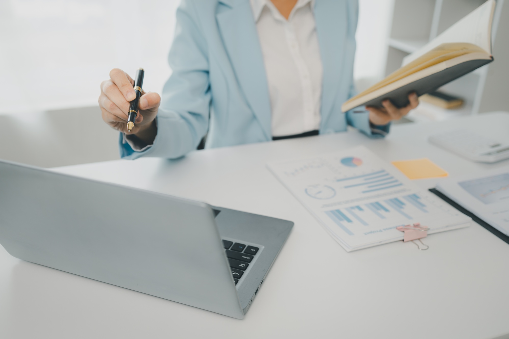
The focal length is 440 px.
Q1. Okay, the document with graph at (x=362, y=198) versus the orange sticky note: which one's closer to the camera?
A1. document with graph

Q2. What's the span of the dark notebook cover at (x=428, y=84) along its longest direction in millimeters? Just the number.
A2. 242

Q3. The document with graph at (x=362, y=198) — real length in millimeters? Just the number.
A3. 324

